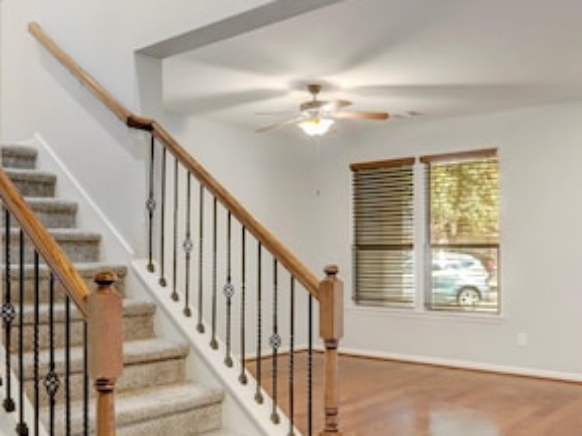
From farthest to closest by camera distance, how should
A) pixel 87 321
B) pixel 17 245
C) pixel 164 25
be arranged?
pixel 164 25
pixel 17 245
pixel 87 321

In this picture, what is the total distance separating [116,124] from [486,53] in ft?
8.50

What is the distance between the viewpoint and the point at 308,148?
7.83 metres

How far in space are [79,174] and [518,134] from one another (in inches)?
166

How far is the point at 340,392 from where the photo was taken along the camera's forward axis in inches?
212

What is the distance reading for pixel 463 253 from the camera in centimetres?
672

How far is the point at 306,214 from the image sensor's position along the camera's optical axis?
25.6ft

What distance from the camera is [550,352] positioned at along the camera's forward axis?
19.8 feet

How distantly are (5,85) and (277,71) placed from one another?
2.04 m

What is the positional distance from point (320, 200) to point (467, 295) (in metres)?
2.09

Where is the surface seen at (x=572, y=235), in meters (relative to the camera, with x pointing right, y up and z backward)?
(2.54, -0.18, -5.98)

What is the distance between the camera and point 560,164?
6080mm

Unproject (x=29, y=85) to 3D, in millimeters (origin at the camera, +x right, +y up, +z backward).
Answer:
(-1851, 921, -4538)

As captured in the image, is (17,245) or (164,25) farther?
(164,25)

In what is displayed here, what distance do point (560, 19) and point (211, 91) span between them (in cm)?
282

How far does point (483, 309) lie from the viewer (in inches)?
256

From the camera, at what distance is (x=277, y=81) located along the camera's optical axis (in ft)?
17.7

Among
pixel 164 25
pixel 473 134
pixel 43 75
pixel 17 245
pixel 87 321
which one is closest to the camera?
pixel 87 321

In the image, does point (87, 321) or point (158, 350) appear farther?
point (158, 350)

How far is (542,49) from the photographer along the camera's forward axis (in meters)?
4.58

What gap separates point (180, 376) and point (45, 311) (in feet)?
2.29

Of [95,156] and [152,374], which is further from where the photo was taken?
[95,156]

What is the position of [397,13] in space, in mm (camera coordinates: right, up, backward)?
(603, 1169, -3889)
